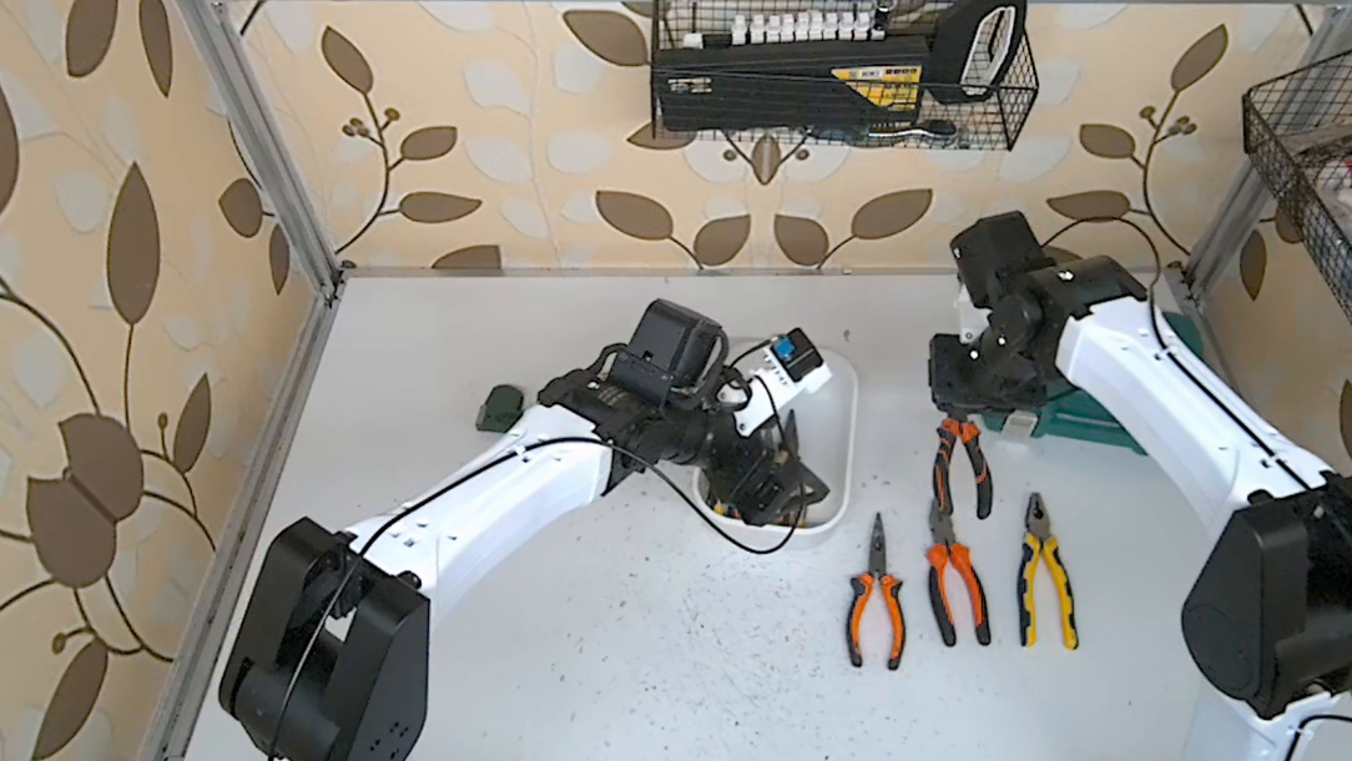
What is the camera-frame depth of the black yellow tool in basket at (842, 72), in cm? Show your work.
Actual size ≈ 11.2 cm
Edges: (835, 10), (848, 133)
Apparent size = √((848 - 835)² + (133 - 10)²) = 124 px
Focal length ≈ 920 px
Distance from the camera = focal length · actual size / apparent size = 920 · 11.2 / 124 = 83.1 cm
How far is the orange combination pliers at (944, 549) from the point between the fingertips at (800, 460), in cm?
23.0
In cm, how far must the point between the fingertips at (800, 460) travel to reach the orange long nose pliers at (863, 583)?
18.3
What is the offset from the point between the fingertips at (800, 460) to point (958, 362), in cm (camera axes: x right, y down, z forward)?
14.0, -9.0, -1.8
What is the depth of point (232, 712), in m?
0.491
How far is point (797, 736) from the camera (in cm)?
85.9
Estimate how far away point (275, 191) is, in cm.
113.8
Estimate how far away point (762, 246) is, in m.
1.237
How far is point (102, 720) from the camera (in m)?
0.833
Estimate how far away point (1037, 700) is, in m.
0.895
